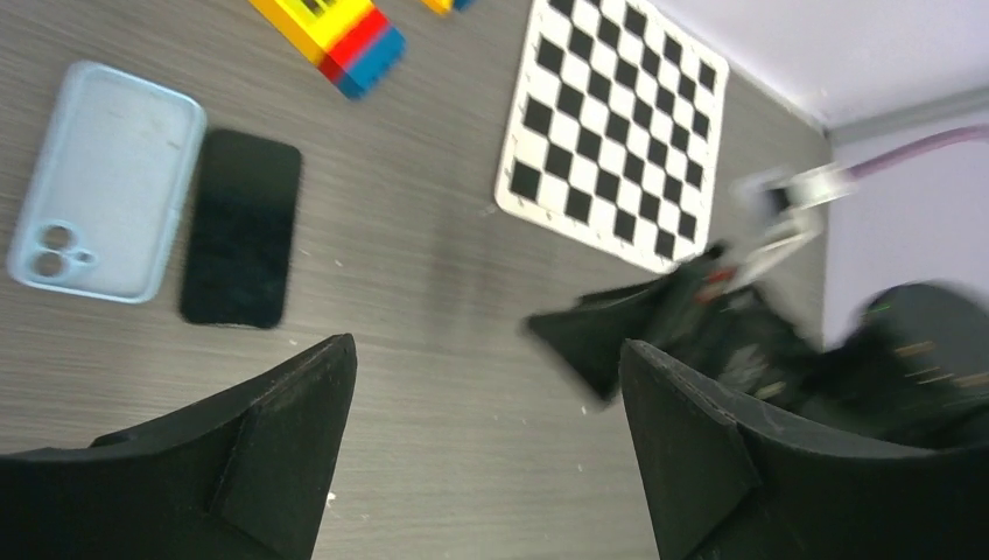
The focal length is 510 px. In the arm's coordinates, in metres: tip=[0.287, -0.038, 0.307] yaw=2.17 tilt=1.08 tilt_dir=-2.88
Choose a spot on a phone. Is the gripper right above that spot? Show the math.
Phone: at (238, 257)
Where the gripper would land: (290, 338)
Offset right in the image: about -0.041 m
Offset up in the image: about 0.060 m
Image right, in the arm's axes = (cos(yaw), sin(yaw)) = (cos(2.17), sin(2.17)) = (-0.564, 0.826)
Image up, in the arm's axes = (-sin(yaw), cos(yaw)) = (-0.826, -0.564)
Move = offset right * image right + offset up * image up = -0.041 * (-0.564, 0.826) + 0.060 * (-0.826, -0.564) = (-0.026, -0.068) m
Goal = tip + move = (0.287, -0.038) + (-0.026, -0.068) = (0.261, -0.106) m
Distance to move = sqrt((-0.026)^2 + (-0.068)^2) = 0.073 m
Lined up (within 0.02 m)? 0.073 >= 0.02, so no
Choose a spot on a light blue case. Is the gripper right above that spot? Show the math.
Light blue case: at (100, 212)
Where the gripper would land: (290, 338)
Offset right in the image: about -0.126 m
Offset up in the image: about 0.083 m
Image right, in the arm's axes = (cos(yaw), sin(yaw)) = (cos(2.17), sin(2.17)) = (-0.564, 0.826)
Image up, in the arm's axes = (-sin(yaw), cos(yaw)) = (-0.826, -0.564)
Move = offset right * image right + offset up * image up = -0.126 * (-0.564, 0.826) + 0.083 * (-0.826, -0.564) = (0.003, -0.151) m
Goal = tip + move = (0.287, -0.038) + (0.003, -0.151) = (0.290, -0.189) m
Distance to move = sqrt(0.003^2 + (-0.151)^2) = 0.151 m
Lined up (within 0.02 m)? 0.151 >= 0.02, so no
